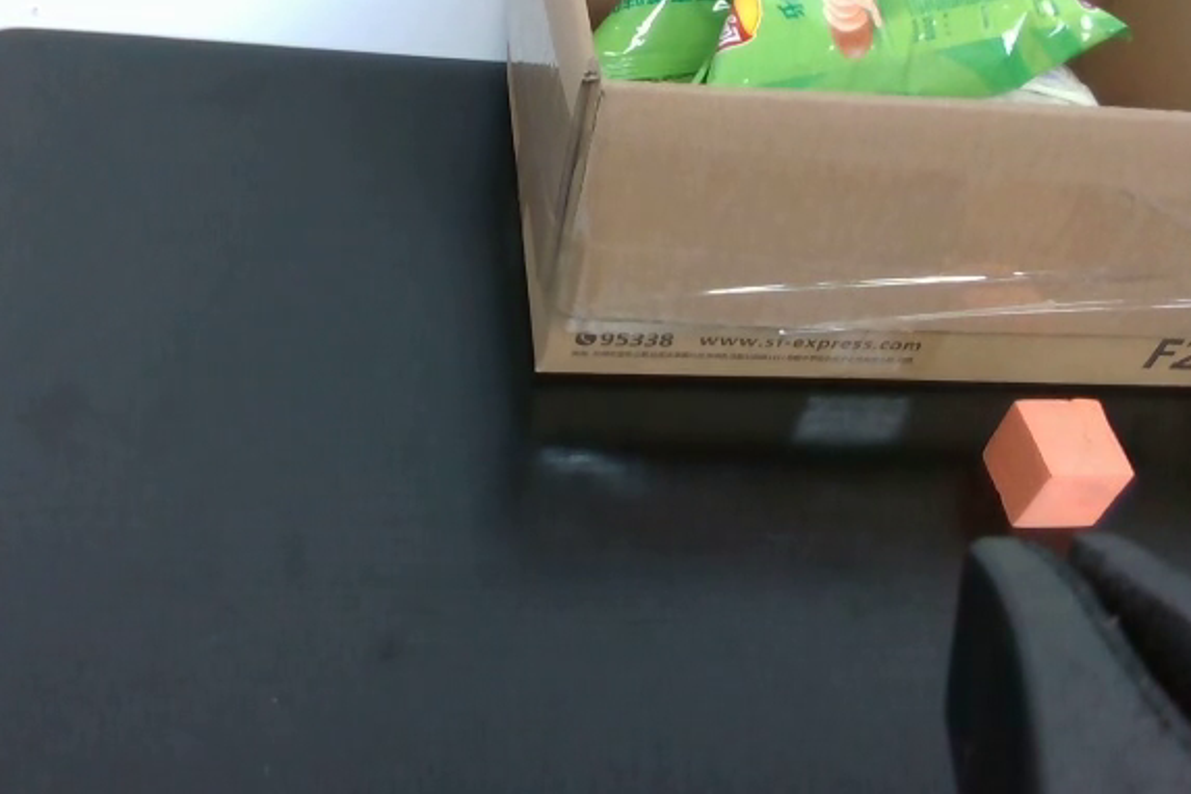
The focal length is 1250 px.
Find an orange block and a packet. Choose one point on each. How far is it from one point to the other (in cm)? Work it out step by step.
Orange block: at (1056, 462), depth ≈ 49.1 cm
Packet: at (830, 13), depth ≈ 46.3 cm
Offset across the image ≈ 19.3 cm
Depth offset = 49.1 - 46.3 = 2.8 cm
Straight-line distance = sqrt(offset across the image^2 + depth offset^2) = sqrt(19.3^2 + 2.8^2) = 19.5 cm
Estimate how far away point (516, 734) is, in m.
0.411
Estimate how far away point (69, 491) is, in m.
0.450
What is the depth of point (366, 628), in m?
0.429
